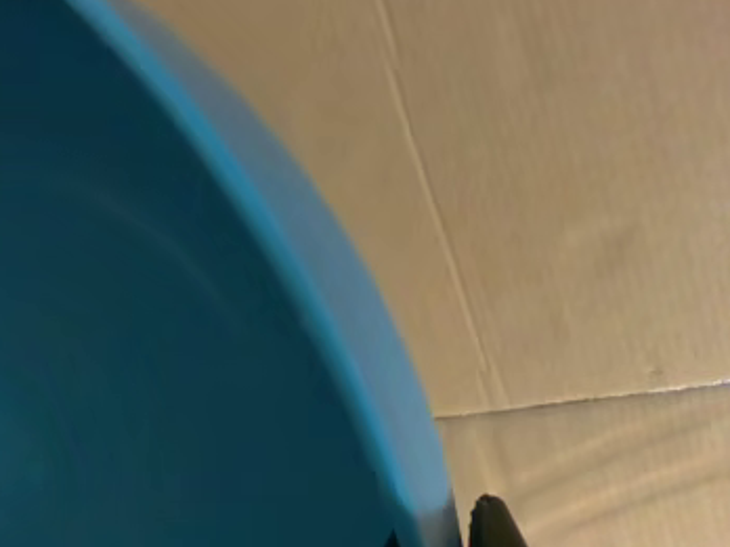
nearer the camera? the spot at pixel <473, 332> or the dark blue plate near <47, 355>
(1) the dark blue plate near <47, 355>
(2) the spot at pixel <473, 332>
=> 1
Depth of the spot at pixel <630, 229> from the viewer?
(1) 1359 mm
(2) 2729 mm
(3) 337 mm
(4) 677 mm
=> 3
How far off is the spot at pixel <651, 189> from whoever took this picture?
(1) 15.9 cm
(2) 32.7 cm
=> 2
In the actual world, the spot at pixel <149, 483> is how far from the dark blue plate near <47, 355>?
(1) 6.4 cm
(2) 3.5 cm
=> 2
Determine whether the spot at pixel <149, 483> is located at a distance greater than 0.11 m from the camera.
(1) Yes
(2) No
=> 1
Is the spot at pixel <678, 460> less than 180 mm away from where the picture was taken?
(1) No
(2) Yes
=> 1
